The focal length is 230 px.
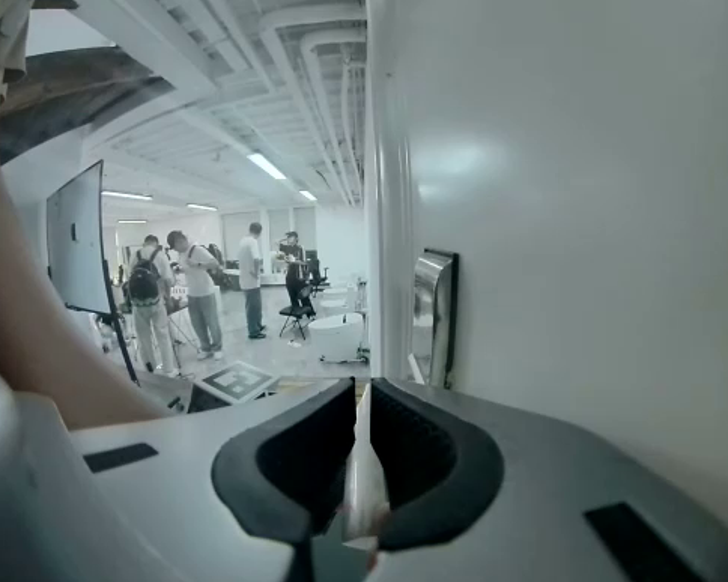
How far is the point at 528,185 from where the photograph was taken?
0.201 feet

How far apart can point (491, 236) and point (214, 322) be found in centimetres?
333.7

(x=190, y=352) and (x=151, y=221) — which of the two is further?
(x=151, y=221)

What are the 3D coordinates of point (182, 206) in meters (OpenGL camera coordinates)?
(-3.449, 1.518, -3.394)

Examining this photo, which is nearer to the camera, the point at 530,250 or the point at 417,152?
the point at 530,250

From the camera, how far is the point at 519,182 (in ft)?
0.21

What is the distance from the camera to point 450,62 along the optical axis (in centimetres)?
8.9

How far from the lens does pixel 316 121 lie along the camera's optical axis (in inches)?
64.90

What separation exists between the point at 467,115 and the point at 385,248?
0.755ft

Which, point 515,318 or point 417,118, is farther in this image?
point 417,118

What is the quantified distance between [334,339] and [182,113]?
2729 millimetres

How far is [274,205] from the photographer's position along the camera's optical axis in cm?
389.4

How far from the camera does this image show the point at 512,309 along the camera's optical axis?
80 millimetres

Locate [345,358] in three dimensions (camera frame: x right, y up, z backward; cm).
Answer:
(-22.5, -82.6, -272.2)

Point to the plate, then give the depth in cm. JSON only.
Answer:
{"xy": [432, 316], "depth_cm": 14.7}

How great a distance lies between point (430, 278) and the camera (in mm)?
153

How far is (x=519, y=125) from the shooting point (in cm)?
5.7

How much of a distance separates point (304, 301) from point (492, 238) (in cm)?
382.2
